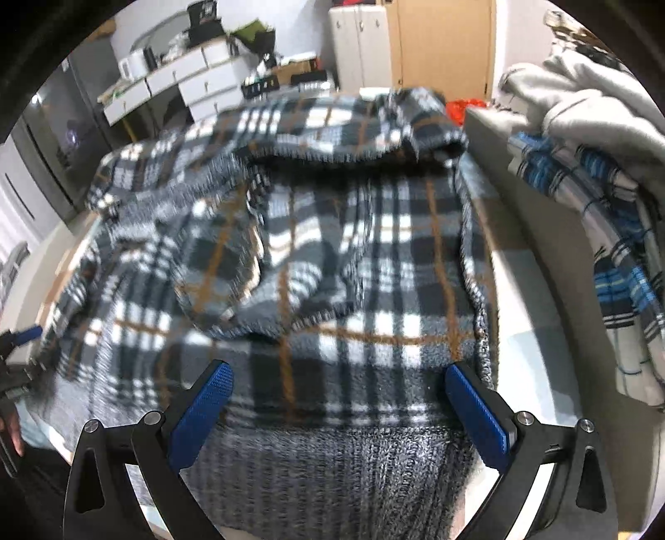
How far back from the lens is the spot at 398,352? [inches]

4.2

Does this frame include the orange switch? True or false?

false

quick q: the spot at 515,363 farther from cam than the spot at 315,150? True or false?

false

Could you estimate how far the grey ribbed hem at 333,465 is from the camera? [inches]

3.6

